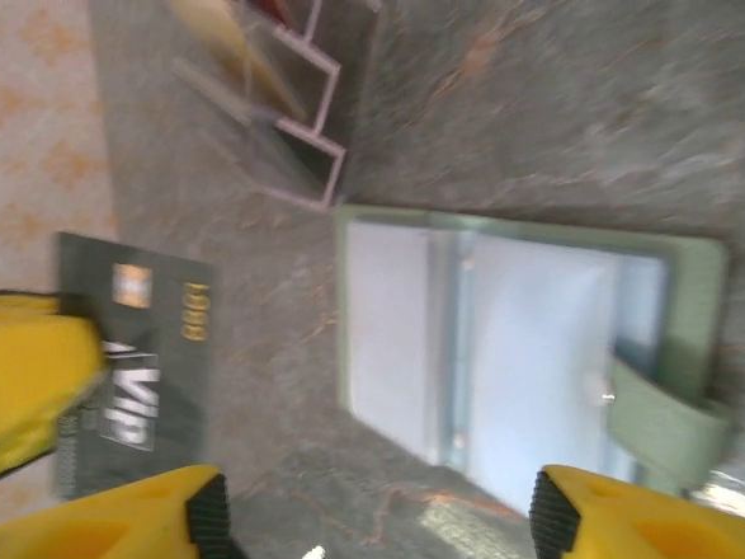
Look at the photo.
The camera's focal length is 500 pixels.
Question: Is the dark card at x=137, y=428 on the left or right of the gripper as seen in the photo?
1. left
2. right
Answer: 1. left

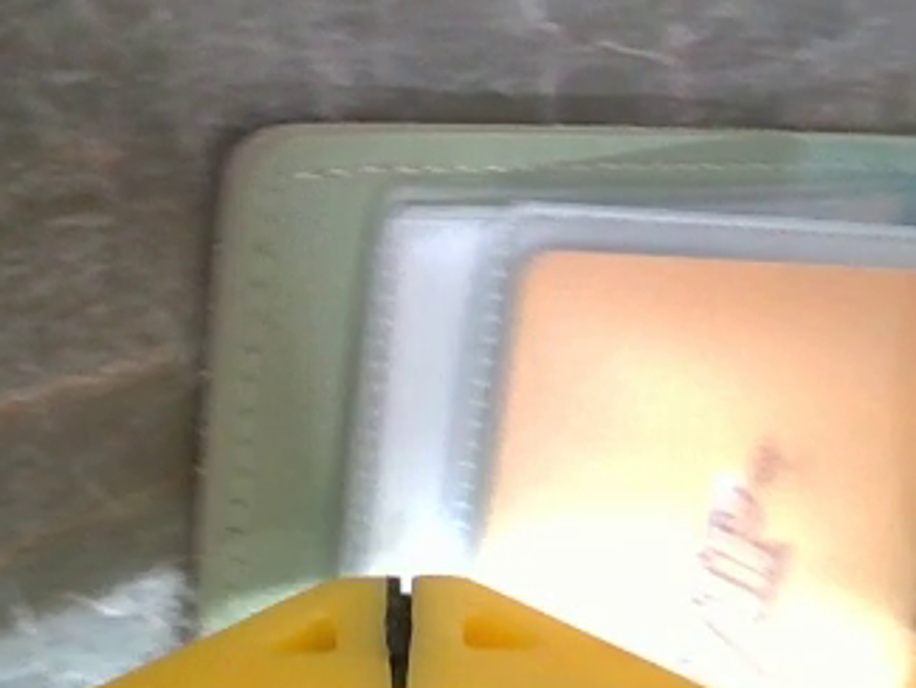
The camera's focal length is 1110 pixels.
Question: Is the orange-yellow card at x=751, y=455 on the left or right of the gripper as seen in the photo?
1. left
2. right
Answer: 2. right

